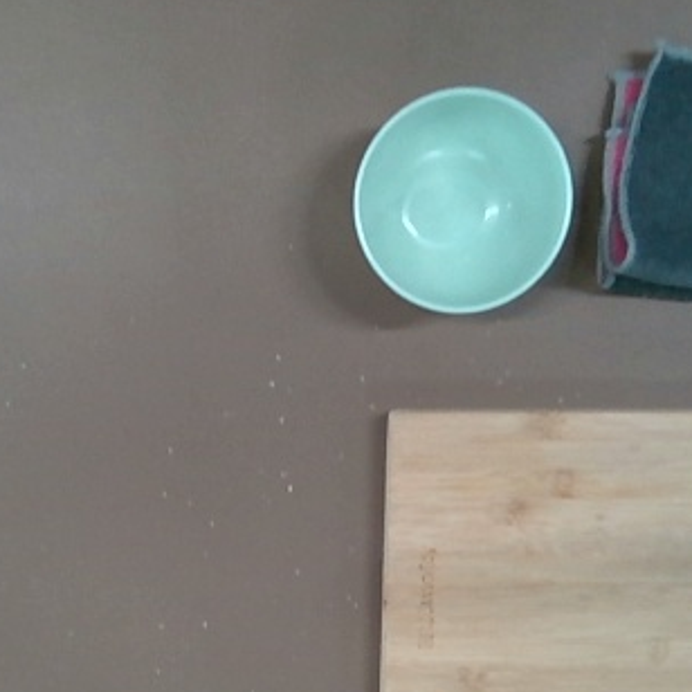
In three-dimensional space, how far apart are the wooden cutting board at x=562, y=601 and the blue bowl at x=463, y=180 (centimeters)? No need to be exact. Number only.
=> 27
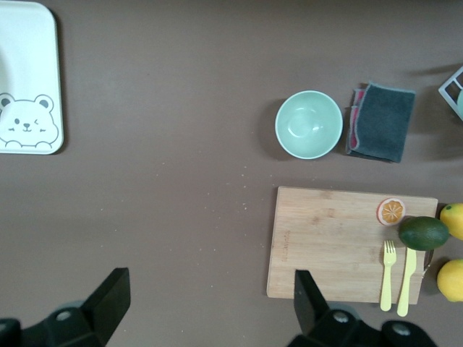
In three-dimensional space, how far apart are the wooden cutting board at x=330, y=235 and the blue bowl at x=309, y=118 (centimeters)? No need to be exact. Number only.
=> 24
